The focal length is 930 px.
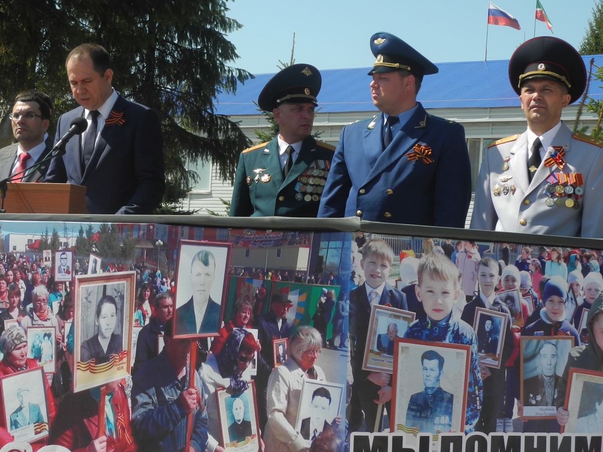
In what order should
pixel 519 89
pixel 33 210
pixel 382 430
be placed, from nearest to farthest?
pixel 382 430, pixel 33 210, pixel 519 89

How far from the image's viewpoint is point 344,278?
2764 millimetres

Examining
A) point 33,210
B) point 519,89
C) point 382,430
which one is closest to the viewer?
point 382,430

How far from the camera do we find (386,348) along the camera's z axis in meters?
2.78

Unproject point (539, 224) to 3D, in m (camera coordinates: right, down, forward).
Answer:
(0.98, -0.01, 3.93)

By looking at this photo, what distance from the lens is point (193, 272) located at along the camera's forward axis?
9.58 ft

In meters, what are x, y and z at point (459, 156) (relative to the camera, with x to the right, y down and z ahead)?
(0.66, -0.29, 3.97)

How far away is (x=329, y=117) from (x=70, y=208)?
68.1 ft

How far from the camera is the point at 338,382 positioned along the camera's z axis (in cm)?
275

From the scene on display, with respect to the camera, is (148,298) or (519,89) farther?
(519,89)

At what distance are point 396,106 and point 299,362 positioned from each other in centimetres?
167

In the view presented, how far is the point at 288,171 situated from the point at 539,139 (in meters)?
1.53

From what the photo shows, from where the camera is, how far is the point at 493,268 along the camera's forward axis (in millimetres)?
2908

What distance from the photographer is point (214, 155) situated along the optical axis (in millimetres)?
14567

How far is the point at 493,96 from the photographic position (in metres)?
23.9

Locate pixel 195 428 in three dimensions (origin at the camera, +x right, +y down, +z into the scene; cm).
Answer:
(-33, 63, 287)

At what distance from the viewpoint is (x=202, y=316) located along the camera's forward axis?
2.90 m

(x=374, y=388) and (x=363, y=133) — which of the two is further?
(x=363, y=133)

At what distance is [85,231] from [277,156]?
225 cm

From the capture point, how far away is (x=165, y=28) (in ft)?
41.4

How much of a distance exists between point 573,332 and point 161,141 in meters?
2.26

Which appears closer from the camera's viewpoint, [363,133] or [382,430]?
[382,430]

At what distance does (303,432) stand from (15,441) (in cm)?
100
